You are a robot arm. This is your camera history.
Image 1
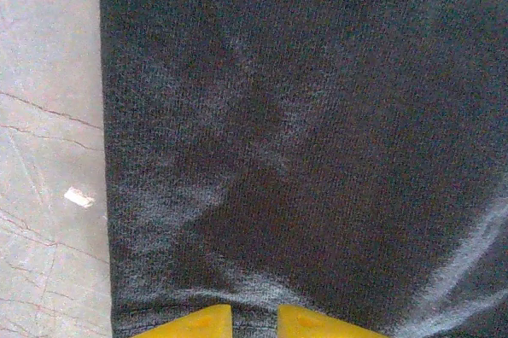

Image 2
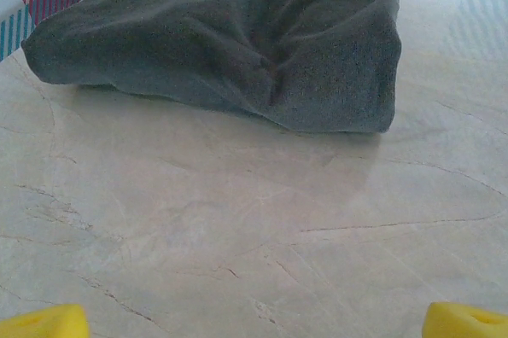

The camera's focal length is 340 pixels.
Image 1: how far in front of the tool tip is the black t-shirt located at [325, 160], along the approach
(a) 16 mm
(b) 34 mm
a
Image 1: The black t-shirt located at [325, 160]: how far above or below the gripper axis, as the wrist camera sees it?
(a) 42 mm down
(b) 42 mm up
b
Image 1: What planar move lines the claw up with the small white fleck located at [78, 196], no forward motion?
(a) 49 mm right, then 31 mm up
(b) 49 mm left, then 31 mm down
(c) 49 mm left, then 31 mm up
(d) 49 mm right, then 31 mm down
c
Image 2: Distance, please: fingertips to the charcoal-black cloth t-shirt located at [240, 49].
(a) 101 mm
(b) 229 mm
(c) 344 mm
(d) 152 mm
d
